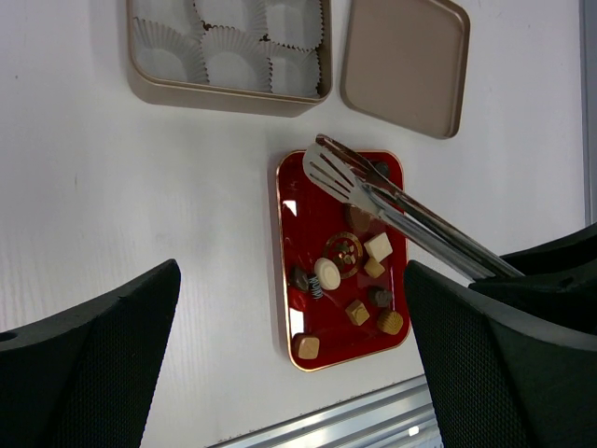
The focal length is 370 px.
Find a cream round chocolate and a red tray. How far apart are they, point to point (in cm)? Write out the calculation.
Cream round chocolate: pixel (326, 270), depth ≈ 40.8 cm
Red tray: pixel (310, 215), depth ≈ 41.1 cm
Offset in the image plane ≈ 6.4 cm
Depth offset = 41.1 − 40.8 = 0.3 cm
Distance = √(offset in the image plane² + depth offset²) = √(6.4² + 0.3²) = 6.4 cm
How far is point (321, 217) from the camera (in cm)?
41.8
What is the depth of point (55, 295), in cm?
31.0
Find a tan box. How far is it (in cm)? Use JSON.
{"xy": [154, 91], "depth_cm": 31.1}
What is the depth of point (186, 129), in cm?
35.4
